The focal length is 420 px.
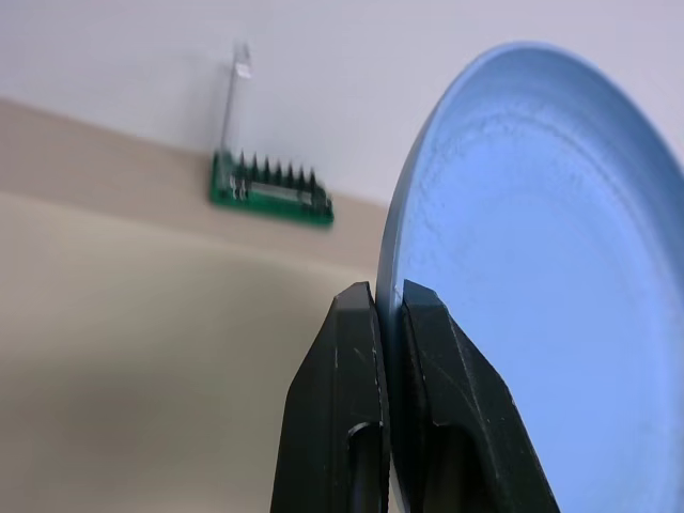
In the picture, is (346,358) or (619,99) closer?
(346,358)

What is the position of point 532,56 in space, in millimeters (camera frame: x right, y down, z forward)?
(69, -72, 150)

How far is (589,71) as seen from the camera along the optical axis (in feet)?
0.548

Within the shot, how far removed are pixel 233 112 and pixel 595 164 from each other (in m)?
0.448

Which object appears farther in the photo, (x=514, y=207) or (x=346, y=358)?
(x=514, y=207)

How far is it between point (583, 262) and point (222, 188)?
1.303ft

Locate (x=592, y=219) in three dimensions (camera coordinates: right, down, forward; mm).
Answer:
(109, -17, 182)

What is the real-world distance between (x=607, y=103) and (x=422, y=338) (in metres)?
0.165

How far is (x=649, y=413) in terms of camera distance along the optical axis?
0.577ft

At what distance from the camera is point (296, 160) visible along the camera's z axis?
58.6cm

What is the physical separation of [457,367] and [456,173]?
0.281ft

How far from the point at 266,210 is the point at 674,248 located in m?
0.387

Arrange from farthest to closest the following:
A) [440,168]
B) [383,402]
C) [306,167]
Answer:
[306,167] → [440,168] → [383,402]

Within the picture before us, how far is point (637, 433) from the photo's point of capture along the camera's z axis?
16.7 centimetres

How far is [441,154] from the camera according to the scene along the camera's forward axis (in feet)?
0.442

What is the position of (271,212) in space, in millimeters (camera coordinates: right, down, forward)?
(-81, -54, 497)

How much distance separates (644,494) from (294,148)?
0.512 m

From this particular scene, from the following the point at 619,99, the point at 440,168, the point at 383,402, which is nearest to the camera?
the point at 383,402

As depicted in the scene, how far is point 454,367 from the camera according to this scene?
68mm

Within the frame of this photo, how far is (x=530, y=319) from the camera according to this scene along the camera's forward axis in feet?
0.474

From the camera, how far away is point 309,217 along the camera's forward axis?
517 mm

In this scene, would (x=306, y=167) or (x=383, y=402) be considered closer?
(x=383, y=402)

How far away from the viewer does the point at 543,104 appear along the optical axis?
6.44 inches
